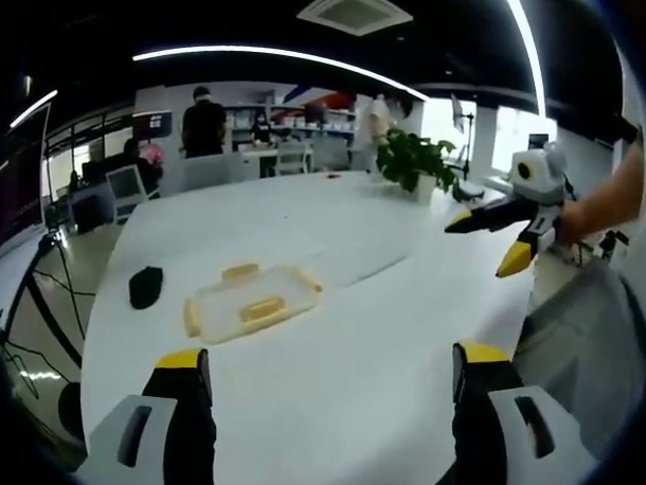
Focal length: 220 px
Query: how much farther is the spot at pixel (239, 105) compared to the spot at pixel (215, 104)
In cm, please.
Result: 187
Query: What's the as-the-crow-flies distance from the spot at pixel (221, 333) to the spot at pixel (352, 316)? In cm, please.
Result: 17
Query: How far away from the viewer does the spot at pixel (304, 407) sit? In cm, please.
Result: 17
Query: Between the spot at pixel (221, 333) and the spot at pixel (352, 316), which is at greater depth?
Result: spot at pixel (352, 316)
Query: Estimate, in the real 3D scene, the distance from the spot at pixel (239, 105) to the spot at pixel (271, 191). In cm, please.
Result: 400
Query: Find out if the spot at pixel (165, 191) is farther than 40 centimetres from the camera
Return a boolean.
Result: True
